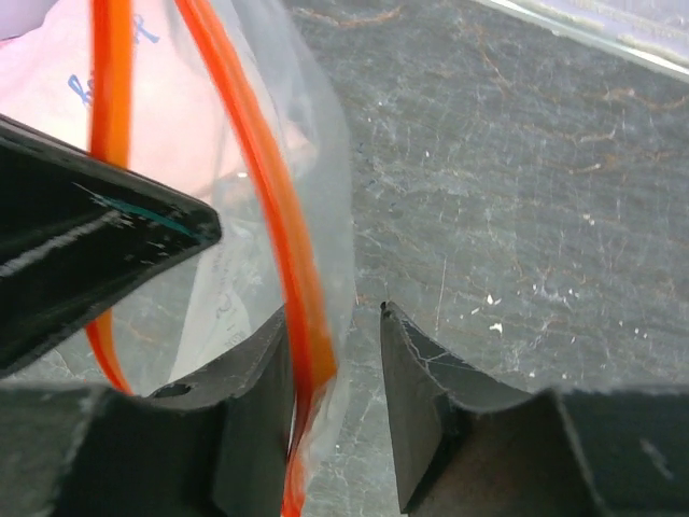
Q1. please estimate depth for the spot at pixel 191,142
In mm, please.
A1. Its depth is about 404mm.

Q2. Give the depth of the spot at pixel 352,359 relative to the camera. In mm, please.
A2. Roughly 354mm.

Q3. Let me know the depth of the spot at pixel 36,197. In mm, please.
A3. I'd estimate 100mm.

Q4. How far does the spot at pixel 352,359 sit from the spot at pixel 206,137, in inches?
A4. Around 9.9in.

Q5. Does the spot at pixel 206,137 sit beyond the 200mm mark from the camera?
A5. yes

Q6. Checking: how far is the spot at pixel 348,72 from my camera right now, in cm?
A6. The depth is 46.6cm.

